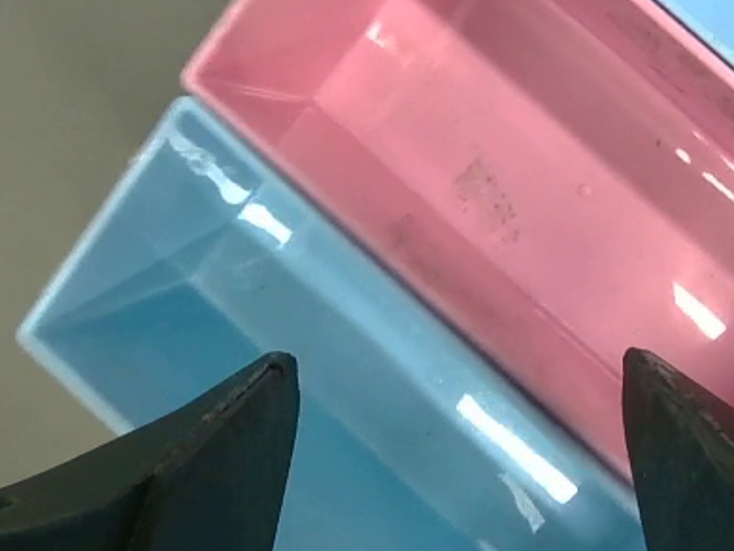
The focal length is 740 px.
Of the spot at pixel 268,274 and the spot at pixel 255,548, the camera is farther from the spot at pixel 268,274.
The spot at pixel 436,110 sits 21.7 cm from the camera.
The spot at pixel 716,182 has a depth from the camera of 19.9 cm.
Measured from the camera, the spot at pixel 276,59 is 19.8 cm away.
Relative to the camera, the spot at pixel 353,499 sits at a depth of 21.5 cm.
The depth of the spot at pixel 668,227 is 20.4 cm.
